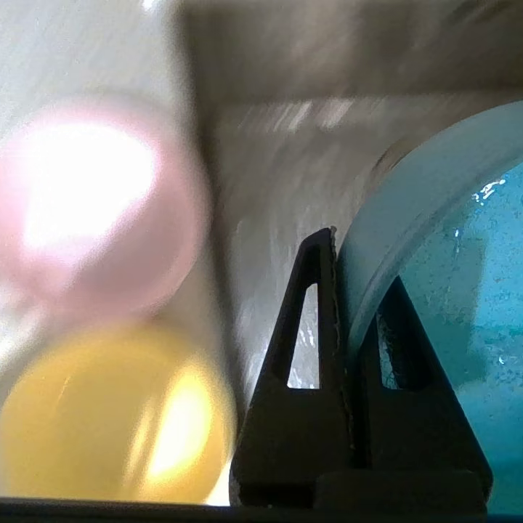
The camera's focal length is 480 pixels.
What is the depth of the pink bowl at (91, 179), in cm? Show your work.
True size ≈ 15.4 cm
Edges: (91, 101), (91, 322)
Apparent size = 322 − 101 = 221 px
Distance from the camera = focal length × true size / apparent size = 480 × 15.4 / 221 = 33.4 cm
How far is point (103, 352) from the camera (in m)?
0.278
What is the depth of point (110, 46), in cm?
34.0
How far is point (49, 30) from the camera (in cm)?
33.6
